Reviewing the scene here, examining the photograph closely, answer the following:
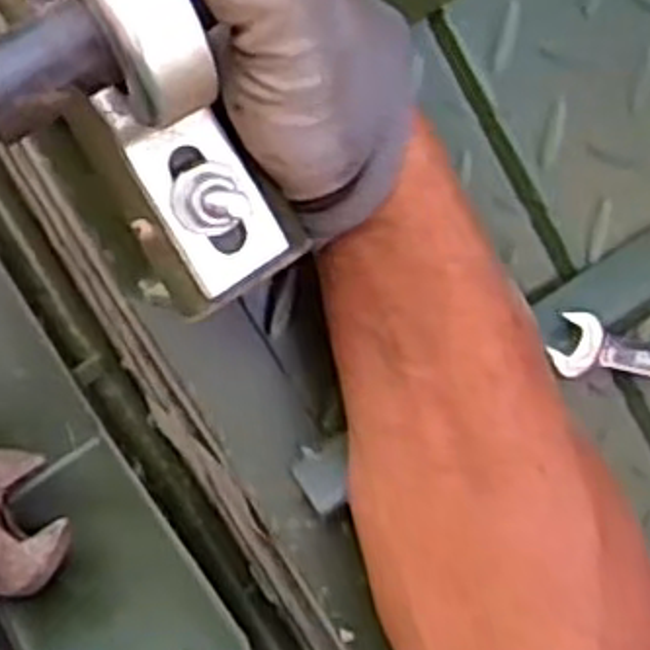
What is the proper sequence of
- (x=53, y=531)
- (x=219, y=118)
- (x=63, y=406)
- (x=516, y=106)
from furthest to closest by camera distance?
(x=63, y=406) → (x=53, y=531) → (x=516, y=106) → (x=219, y=118)

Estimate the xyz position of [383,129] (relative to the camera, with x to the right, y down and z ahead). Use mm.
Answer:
(16, -55, 338)

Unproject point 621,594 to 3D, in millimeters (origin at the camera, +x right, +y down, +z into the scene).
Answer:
(95, 87, 399)

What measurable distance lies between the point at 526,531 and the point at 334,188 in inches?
5.09

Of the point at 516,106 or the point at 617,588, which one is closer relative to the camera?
the point at 617,588

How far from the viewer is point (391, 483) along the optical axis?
0.40 m

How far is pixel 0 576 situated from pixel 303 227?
0.968 feet

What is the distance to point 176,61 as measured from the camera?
0.28 metres

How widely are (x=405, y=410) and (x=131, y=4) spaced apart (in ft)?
0.56

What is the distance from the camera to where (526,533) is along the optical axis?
1.273 ft

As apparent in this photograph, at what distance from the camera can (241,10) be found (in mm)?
273

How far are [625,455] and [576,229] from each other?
0.307 ft

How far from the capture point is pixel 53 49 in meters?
0.28

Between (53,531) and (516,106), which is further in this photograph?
(53,531)

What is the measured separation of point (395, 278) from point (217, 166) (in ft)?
0.22

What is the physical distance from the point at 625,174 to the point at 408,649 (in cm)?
19.5

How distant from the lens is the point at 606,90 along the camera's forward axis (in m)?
0.46

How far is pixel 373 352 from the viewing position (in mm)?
385

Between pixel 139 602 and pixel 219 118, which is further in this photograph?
pixel 139 602

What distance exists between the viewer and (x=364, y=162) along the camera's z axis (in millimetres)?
338

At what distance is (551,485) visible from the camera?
1.267ft

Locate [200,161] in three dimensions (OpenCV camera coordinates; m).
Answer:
(-0.035, -0.046, 0.331)

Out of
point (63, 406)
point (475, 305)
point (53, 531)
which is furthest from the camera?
point (63, 406)
